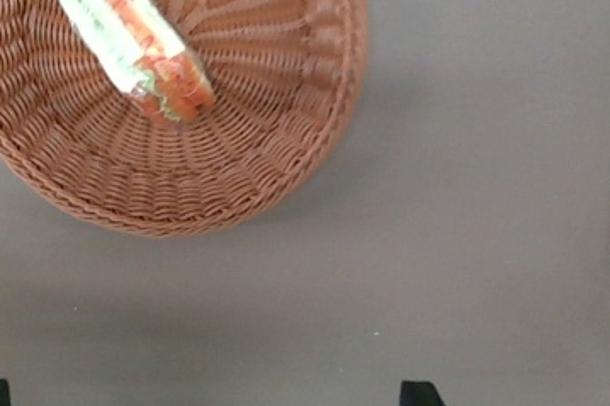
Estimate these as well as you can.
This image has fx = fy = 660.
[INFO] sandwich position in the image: (x=131, y=33)
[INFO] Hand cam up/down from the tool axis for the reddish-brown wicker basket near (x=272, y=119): up
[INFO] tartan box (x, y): can't see any tartan box
